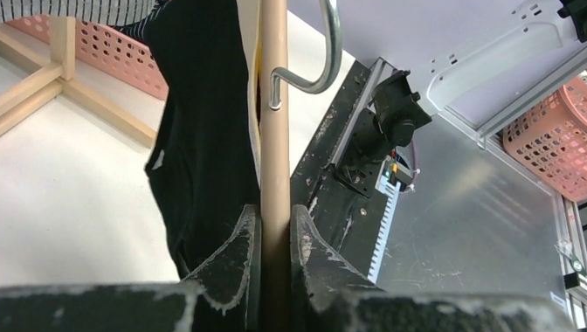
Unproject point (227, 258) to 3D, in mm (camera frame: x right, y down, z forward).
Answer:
(-16, 22, 90)

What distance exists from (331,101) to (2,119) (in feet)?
1.638

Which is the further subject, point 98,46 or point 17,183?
point 98,46

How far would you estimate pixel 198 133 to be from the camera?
228 mm

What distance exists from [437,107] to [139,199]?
0.414 m

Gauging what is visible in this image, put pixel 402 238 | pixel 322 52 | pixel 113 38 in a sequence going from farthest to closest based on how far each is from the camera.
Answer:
1. pixel 322 52
2. pixel 402 238
3. pixel 113 38

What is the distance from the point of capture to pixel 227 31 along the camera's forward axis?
0.658 ft

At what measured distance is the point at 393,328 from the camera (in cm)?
3.3

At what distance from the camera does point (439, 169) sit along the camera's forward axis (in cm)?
73.6

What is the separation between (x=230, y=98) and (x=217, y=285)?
14.2cm

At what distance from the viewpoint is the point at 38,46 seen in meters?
0.477

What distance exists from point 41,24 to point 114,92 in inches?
4.58

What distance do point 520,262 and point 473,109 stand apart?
344mm

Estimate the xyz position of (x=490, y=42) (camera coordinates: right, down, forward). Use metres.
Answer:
(0.250, -0.158, 0.482)

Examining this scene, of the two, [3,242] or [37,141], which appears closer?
[3,242]

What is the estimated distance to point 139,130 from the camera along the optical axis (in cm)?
46.2

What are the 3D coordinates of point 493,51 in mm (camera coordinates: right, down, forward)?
(251, -145, 479)

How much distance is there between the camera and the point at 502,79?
2.596 ft

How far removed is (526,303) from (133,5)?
33.4 centimetres

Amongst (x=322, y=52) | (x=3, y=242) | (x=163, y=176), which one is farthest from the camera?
(x=322, y=52)

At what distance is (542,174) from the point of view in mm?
868

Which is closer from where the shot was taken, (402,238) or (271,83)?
(271,83)

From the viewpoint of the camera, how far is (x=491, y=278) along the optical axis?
0.633 m
